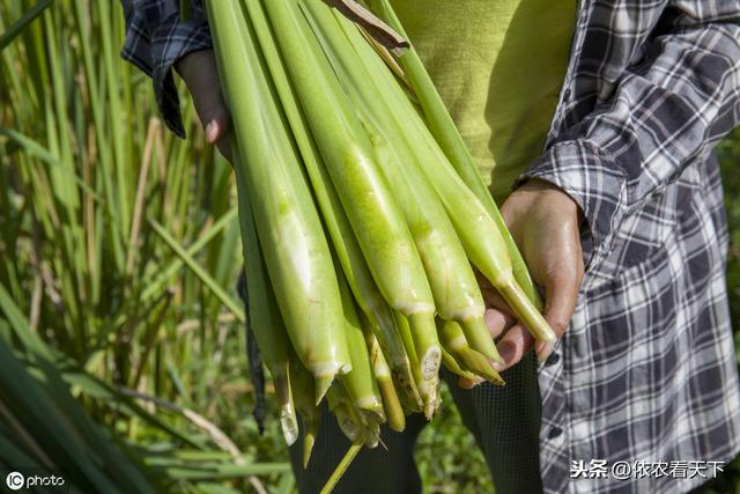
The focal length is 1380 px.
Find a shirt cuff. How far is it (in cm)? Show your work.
Pixel: (586, 190)
Endpoints: (560, 142), (609, 249)
Span in pixels = sqrt((609 - 560)**2 + (249 - 142)**2) = 118 px
Physical span ~ 9.5 cm
Distance = focal length * physical span / span in pixels = 1380 * 9.5 / 118 = 111.1 cm
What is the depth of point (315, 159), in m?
0.982
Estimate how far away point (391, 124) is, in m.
1.010
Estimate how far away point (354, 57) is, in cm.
102.9
